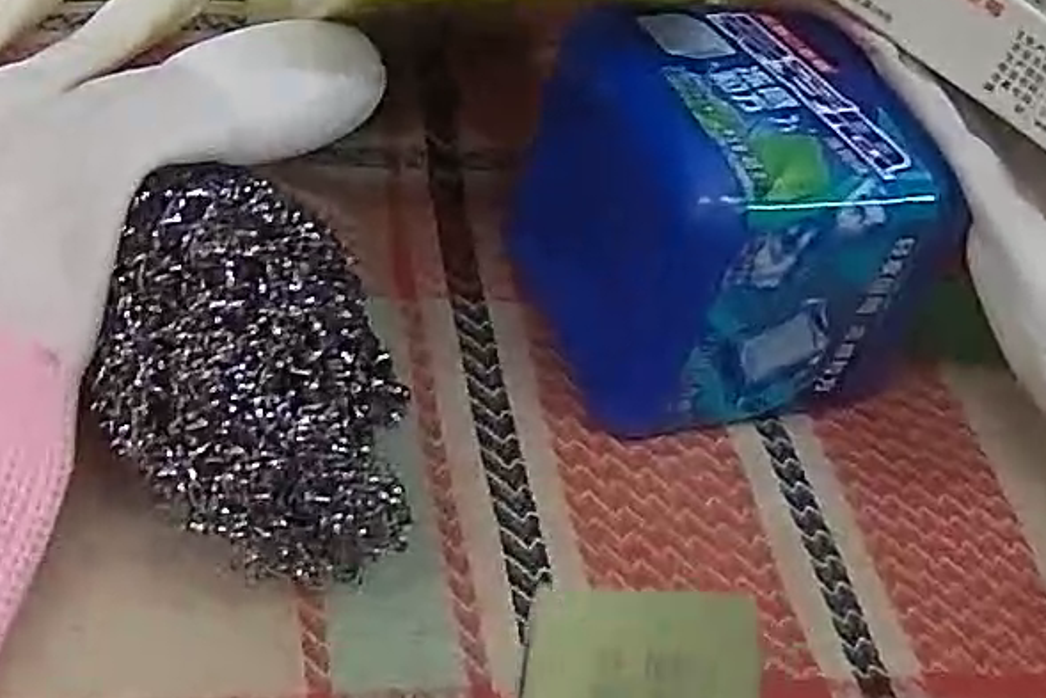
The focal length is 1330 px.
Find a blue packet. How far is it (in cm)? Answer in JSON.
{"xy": [736, 217], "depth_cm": 18.4}
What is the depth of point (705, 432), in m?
0.23
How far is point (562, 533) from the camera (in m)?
0.20
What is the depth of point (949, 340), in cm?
25.2
